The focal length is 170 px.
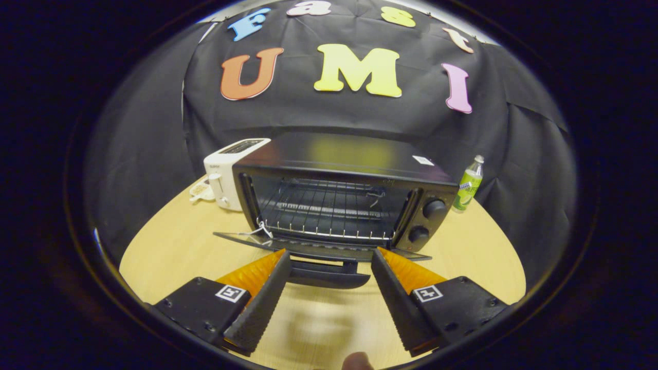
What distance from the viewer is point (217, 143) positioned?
59.7 cm

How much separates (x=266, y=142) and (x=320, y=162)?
0.890 ft

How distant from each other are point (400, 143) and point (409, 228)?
0.231 metres

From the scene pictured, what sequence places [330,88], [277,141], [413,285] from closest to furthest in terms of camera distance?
[413,285]
[277,141]
[330,88]

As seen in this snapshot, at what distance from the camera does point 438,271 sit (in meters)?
0.233

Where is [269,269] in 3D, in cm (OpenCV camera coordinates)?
(-4.9, 7.2, 10.5)

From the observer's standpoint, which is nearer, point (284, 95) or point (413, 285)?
point (413, 285)

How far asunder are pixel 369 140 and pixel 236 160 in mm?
293

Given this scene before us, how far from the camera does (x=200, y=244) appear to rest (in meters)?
0.253

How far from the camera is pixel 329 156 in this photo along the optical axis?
24.0 cm

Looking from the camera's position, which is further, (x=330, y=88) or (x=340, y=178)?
(x=330, y=88)

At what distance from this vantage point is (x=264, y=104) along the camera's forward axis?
0.533m

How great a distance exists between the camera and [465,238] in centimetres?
30.0

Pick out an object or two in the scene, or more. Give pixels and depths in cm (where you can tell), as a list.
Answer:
- green-labelled bottle (469, 184): 33.9 cm
- wire rack (324, 211)
- toaster oven (342, 192)
- white pop-up toaster (224, 172): 30.1 cm

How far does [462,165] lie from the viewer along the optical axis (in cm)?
63.6

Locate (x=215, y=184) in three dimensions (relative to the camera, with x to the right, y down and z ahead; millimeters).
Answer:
(-276, -7, 315)

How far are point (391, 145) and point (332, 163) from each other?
18.3cm

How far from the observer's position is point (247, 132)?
0.582 m
